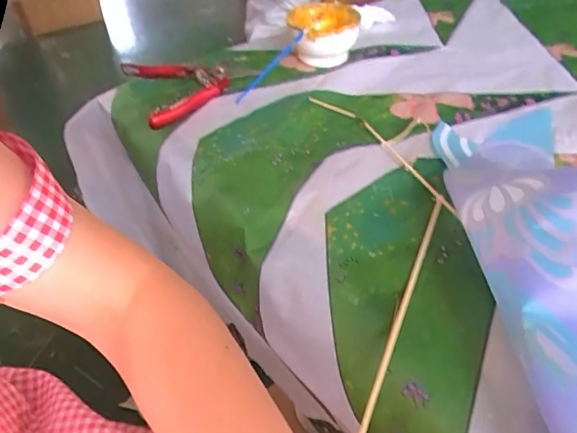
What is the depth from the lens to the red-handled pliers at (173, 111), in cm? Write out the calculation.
Edges: (127, 75), (227, 76)
Actual size parallel to the image plane ≈ 12.7 cm
Apparent size = √((227 − 127)² + (76 − 75)²) = 100 px
Focal length ≈ 500 px
Depth = focal length × actual size / apparent size = 500 × 12.7 / 100 = 63.5 cm
